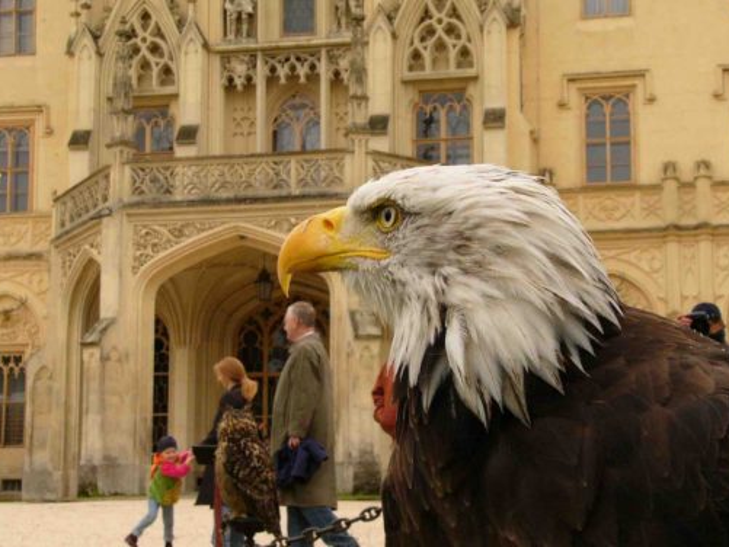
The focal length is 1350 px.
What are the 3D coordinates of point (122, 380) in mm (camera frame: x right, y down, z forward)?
(-3921, 1736, 21871)

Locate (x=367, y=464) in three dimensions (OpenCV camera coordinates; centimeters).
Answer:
(4, 285, 2008)

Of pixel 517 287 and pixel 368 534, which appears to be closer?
pixel 517 287

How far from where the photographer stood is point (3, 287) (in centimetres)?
2723

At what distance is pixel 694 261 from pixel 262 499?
1775cm

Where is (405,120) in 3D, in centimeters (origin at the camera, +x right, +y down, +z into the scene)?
(76, -285, 2506)

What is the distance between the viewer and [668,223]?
24.7 meters

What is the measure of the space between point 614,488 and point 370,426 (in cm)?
1767

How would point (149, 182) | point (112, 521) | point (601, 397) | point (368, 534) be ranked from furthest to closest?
1. point (149, 182)
2. point (112, 521)
3. point (368, 534)
4. point (601, 397)

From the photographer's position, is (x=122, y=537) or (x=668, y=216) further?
(x=668, y=216)

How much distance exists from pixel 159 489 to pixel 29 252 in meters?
15.7

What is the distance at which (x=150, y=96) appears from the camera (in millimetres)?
26183

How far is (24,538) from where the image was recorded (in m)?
14.0

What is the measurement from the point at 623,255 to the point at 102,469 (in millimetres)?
10199

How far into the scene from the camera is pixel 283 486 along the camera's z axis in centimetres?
831

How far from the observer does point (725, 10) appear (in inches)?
1008

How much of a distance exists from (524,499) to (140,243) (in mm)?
19696

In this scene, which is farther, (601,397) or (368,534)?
(368,534)

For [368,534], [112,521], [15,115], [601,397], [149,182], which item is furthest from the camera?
[15,115]

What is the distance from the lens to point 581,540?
9.44ft

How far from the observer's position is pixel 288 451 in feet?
27.6

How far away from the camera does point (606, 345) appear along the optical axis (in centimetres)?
311

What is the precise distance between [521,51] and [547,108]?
120 centimetres
